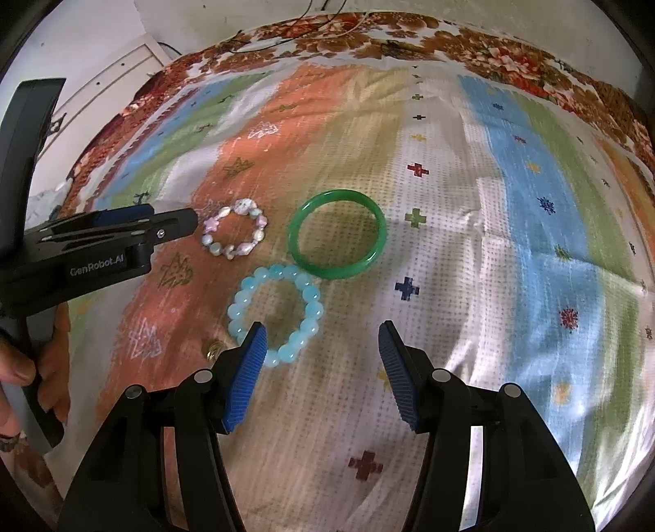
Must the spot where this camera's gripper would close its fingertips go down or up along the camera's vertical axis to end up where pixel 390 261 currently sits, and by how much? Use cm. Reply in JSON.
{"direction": "up", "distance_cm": 4.1}

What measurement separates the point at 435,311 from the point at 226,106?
1.470ft

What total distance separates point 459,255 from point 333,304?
0.313 feet

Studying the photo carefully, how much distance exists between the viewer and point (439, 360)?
135 mm

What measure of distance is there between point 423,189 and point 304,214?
0.101 metres

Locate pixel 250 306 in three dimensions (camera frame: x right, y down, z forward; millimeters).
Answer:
(-54, 27, 171)

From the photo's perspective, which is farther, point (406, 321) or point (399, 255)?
point (399, 255)

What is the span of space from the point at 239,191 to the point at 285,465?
23.6 cm

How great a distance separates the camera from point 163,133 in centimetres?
36.3

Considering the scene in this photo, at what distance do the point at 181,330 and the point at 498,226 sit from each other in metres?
0.264

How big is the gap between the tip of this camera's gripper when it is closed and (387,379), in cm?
4.6

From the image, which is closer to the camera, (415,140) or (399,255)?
(399,255)

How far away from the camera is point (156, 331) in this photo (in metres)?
0.171

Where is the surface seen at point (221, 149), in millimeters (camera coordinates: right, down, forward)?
(-134, -151, 276)

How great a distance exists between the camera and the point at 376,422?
0.124 m

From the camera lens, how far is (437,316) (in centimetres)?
14.7

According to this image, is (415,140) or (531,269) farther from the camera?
(415,140)

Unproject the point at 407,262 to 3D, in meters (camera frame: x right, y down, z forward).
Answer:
(0.055, -0.004, 0.167)

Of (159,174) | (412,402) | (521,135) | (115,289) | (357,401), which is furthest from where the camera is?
(159,174)

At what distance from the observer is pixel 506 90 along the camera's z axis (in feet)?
0.978

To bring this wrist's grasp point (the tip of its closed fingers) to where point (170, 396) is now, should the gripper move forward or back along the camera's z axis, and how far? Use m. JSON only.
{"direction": "back", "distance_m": 0.062}

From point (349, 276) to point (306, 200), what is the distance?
8.1cm

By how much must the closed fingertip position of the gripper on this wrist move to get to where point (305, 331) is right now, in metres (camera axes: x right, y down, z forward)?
(-0.015, 0.004, 0.026)

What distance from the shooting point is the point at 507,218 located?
0.552 feet

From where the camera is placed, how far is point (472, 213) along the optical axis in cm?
17.4

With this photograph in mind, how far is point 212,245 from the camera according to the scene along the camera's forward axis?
0.201m

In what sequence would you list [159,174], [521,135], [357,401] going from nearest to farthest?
[357,401]
[521,135]
[159,174]
